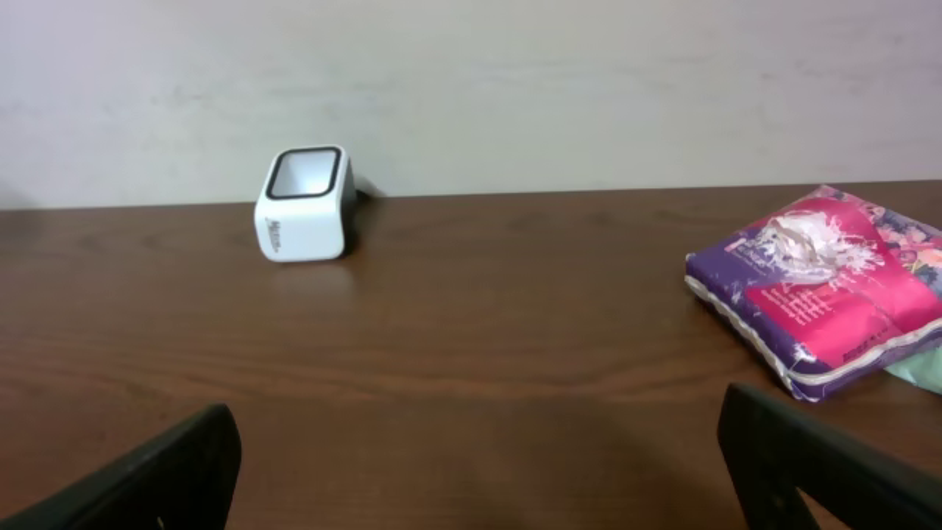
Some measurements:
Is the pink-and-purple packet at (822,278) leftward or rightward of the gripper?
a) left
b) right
b) right

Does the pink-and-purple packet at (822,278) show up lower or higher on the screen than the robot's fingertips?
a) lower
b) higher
b) higher

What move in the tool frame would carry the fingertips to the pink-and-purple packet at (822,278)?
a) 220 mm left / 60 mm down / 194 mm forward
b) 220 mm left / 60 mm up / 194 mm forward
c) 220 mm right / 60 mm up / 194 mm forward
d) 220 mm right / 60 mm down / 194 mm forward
d) 220 mm right / 60 mm down / 194 mm forward

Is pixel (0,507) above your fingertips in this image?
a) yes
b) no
b) no

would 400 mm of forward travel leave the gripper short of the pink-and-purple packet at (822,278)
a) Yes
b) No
b) No

